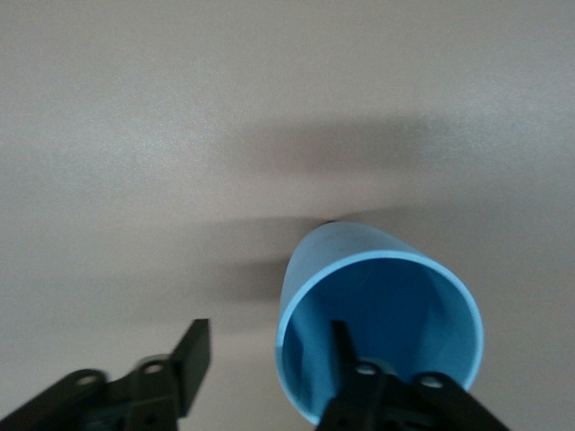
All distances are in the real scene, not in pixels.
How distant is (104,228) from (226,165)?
85 mm

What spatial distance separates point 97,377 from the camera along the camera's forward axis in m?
0.107

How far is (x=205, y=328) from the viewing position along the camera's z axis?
5.95 inches

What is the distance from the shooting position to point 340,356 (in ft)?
0.413

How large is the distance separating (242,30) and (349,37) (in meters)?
0.061

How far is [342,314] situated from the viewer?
0.209m

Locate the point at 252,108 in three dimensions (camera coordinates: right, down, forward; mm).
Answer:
(-22, -65, 202)

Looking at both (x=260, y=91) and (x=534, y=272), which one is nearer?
(x=260, y=91)

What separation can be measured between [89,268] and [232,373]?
116 millimetres

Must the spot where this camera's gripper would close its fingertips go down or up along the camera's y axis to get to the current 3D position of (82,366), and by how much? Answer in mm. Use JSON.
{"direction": "down", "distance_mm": 37}

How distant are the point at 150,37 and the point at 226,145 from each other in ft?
0.237

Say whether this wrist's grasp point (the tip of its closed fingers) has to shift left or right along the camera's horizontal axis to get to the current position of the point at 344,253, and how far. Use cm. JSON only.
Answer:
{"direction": "right", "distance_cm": 3.1}

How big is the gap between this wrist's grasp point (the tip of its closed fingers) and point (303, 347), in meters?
0.018

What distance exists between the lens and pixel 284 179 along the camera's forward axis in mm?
211

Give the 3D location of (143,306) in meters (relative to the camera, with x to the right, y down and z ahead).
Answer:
(-0.095, 0.057, 0.225)

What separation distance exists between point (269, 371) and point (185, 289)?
0.263 ft

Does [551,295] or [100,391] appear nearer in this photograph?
[100,391]

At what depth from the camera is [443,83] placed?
20.3cm

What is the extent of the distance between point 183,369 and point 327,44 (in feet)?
0.589

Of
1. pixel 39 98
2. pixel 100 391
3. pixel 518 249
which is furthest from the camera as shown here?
pixel 518 249

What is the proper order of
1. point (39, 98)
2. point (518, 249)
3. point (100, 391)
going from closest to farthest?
1. point (100, 391)
2. point (39, 98)
3. point (518, 249)

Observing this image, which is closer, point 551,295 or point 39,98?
point 39,98

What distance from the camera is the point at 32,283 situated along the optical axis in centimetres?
21.9

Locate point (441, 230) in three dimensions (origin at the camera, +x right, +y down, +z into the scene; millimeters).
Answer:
(96, 7, 221)

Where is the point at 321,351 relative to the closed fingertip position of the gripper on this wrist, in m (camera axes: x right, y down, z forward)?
(0.024, -0.004, -0.011)

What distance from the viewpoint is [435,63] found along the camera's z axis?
0.201 m

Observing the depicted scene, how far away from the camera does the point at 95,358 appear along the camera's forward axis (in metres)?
0.231
